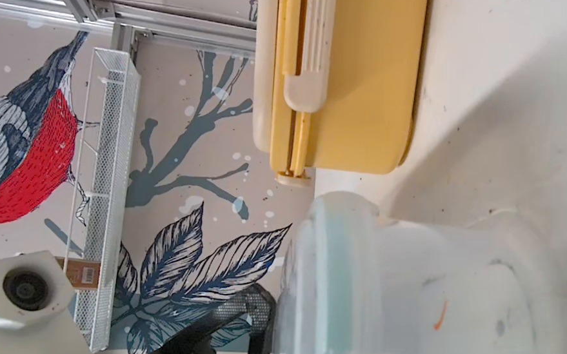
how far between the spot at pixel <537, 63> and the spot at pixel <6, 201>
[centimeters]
91.0cm.
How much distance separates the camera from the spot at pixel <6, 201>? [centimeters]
85.0cm.
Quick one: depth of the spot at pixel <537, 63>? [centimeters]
11.6cm.
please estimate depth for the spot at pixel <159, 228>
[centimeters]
84.1cm.
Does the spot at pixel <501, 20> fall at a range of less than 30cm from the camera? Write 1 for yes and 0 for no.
1
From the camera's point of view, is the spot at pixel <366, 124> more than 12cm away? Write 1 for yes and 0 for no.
1
